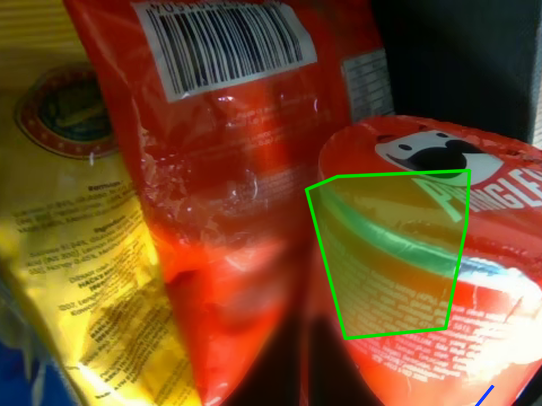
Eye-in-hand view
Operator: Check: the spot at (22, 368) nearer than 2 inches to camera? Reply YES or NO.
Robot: NO
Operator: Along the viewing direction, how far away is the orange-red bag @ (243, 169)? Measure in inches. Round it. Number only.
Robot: 4
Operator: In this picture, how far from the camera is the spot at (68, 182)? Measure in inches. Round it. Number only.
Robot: 4
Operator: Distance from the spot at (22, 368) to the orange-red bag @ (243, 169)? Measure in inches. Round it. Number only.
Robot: 3
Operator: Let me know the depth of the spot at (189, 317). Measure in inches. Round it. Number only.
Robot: 5
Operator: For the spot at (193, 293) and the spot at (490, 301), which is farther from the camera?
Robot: spot at (193, 293)
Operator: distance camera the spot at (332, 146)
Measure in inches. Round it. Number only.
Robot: 4
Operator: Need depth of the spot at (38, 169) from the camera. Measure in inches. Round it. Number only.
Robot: 4
